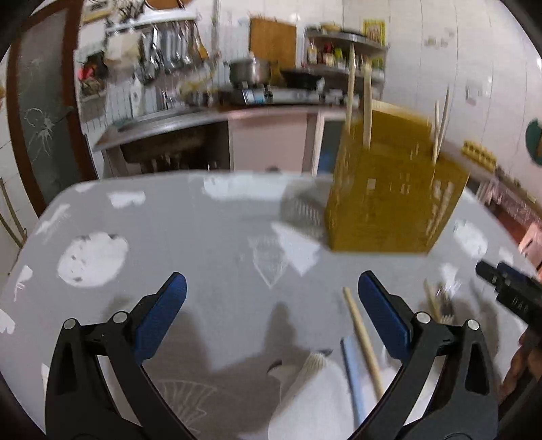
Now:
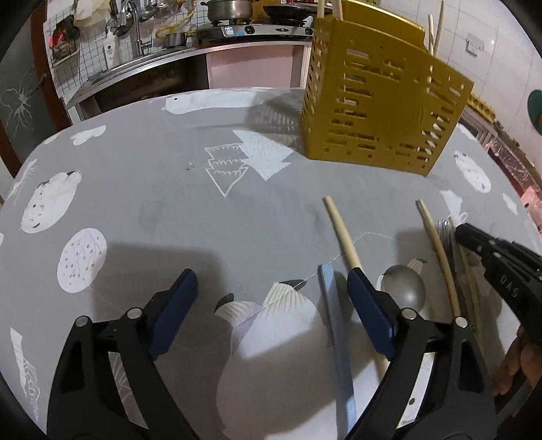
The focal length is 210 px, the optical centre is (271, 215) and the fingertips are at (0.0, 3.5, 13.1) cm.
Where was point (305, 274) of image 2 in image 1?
[332, 345]
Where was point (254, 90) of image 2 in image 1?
[284, 182]
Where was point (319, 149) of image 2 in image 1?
[341, 243]
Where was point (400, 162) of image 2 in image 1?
[406, 248]
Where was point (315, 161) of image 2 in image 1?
[338, 253]
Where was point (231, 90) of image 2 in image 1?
[263, 178]
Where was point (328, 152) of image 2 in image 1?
[348, 245]
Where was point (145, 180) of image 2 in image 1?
[198, 264]
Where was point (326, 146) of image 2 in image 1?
[347, 242]
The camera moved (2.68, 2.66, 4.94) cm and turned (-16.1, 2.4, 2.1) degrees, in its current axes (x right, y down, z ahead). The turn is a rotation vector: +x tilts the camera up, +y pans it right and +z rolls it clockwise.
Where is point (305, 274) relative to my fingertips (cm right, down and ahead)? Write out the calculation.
Same point in image 1: (332, 345)
Lens distortion: too large to triangulate
Estimated depth ≈ 12.3 cm
Right of the camera ≈ 2.1 cm
Down from the camera ≈ 3.6 cm
Offset = (right, down, depth) - fingertips = (2.1, 3.6, 12.3) - (0.0, 3.5, 13.1) = (2.1, 0.1, -0.8) cm
Would the fingertips close on that exact spot? maybe
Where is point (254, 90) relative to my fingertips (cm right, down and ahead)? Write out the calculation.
Same point in image 1: (284, 182)
Lens distortion: too large to triangulate
Estimated depth ≈ 25.8 cm
Right of the camera ≈ -2.3 cm
Down from the camera ≈ -17.6 cm
Offset = (right, down, depth) - fingertips = (-2.3, -17.6, 25.8) - (0.0, 3.5, 13.1) = (-2.3, -21.1, 12.7) cm
Would the fingertips close on that exact spot? no
